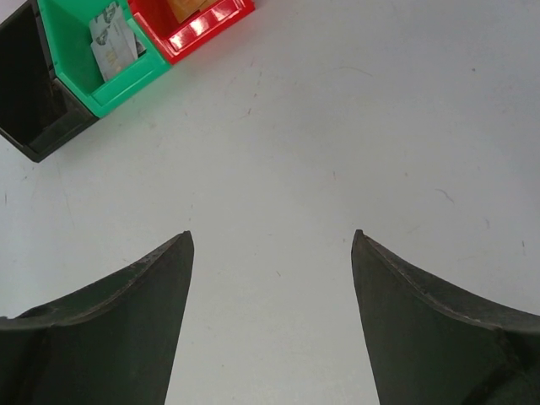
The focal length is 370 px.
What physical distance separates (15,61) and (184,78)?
244 mm

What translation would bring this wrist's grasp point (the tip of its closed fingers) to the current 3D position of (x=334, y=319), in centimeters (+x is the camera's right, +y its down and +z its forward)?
(6.2, 9.6, 20.0)

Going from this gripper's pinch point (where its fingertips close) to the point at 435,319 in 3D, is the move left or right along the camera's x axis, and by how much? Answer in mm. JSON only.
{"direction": "right", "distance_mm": 34}

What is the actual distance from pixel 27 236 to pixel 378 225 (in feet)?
1.608

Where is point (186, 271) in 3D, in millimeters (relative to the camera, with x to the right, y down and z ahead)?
(-32, 26, 140)

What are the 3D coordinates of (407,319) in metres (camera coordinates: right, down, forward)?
(0.034, 0.029, 0.089)

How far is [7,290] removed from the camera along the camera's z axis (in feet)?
1.720

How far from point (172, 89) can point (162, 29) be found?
0.073 meters

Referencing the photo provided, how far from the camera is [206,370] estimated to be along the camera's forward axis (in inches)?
15.36

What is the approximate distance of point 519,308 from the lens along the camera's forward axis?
295 mm

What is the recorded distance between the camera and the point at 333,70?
39.0 centimetres

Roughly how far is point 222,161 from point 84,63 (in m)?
0.239

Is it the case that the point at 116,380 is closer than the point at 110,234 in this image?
Yes

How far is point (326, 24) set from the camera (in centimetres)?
40.2

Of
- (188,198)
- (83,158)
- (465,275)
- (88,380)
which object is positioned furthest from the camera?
(83,158)

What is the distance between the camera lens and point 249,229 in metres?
0.398

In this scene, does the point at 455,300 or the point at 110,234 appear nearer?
the point at 455,300

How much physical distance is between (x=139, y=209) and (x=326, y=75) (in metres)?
0.276

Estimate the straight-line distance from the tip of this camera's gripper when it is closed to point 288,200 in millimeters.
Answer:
238

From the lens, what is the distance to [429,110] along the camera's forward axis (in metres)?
0.347

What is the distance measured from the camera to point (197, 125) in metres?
0.446

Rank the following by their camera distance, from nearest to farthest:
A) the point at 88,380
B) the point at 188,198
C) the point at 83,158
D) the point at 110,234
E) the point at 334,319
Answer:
the point at 88,380 → the point at 334,319 → the point at 188,198 → the point at 110,234 → the point at 83,158

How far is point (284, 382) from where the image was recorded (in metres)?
0.357

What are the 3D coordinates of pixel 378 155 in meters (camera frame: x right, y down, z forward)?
(0.107, -0.046, 0.358)

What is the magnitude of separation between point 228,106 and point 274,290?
8.64 inches

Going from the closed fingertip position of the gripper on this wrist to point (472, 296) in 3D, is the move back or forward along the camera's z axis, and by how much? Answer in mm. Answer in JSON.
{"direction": "back", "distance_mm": 64}
